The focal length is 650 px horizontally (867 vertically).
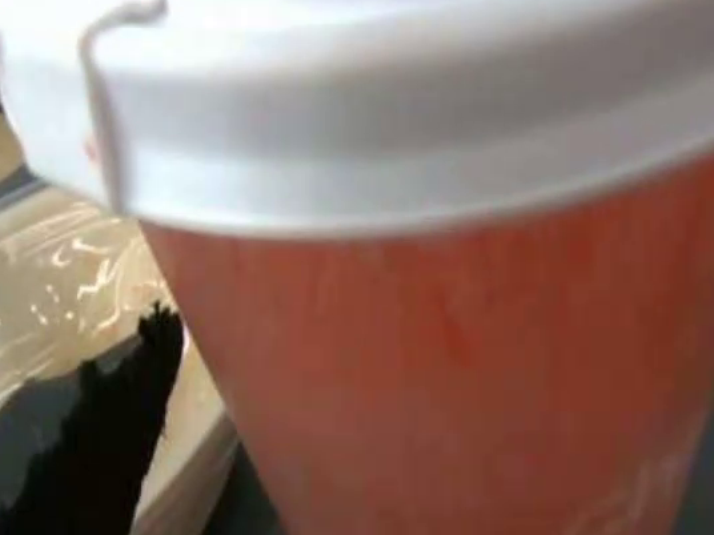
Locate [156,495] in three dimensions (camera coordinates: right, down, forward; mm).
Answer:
(-51, 43, 165)

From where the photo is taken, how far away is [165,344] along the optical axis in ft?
0.384

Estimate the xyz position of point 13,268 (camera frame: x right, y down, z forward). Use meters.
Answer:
(-0.127, 0.001, 0.249)

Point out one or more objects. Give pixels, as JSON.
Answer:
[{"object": "cup", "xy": [477, 457]}]

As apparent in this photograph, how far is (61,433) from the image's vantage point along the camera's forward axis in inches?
3.47

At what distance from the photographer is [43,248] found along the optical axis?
251 millimetres

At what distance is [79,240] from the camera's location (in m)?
0.252

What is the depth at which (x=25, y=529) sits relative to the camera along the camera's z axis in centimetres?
8.0

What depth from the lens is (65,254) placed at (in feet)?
0.828

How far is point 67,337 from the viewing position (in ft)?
0.838

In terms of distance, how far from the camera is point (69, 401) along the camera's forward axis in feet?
0.308

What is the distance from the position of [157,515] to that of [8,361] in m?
0.115
